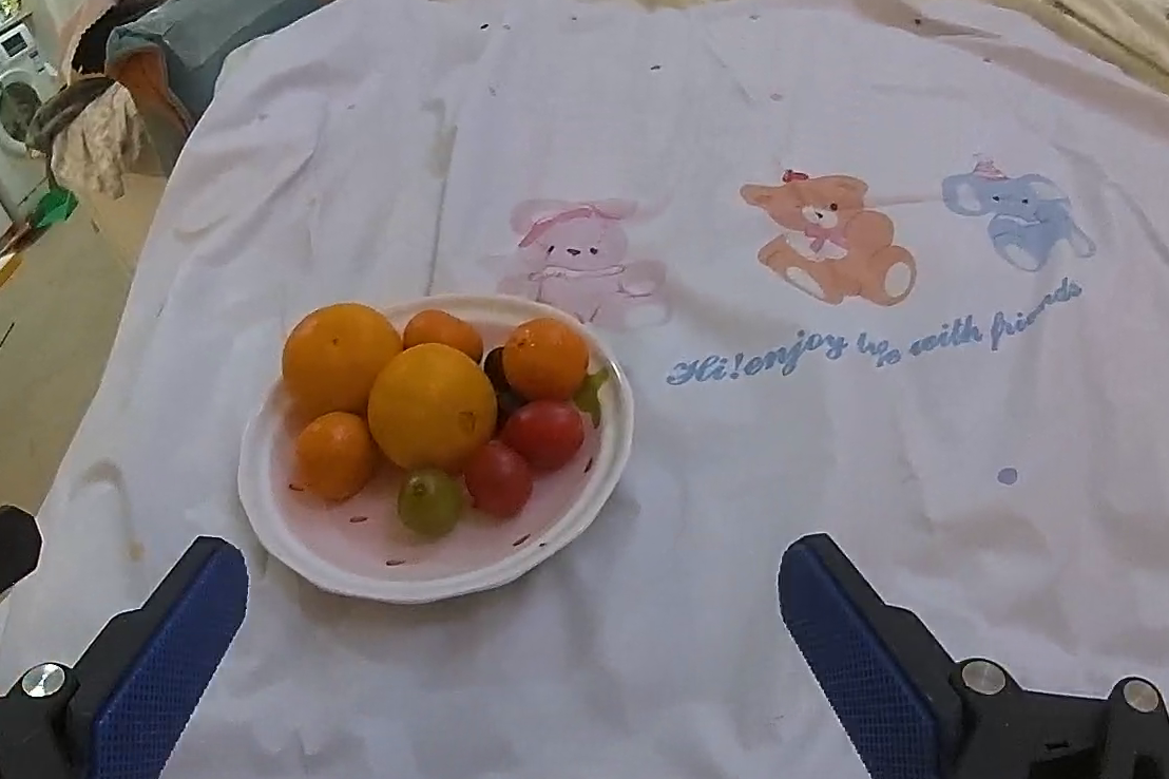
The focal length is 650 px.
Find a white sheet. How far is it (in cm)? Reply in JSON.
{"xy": [593, 777], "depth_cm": 19.8}
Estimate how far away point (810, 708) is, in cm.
19.3
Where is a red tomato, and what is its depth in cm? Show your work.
Position in the image: (547, 429)
Opposite edges: (520, 408), (574, 453)
Apparent span = √((574 - 520)² + (453 - 408)²) = 70 px
Physical span ≈ 3.3 cm
Depth = focal length × physical span / apparent span = 650 × 3.3 / 70 = 30.6 cm
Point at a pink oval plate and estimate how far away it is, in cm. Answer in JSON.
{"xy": [353, 548], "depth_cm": 28.8}
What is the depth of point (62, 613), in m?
0.254
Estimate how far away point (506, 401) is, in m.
0.331
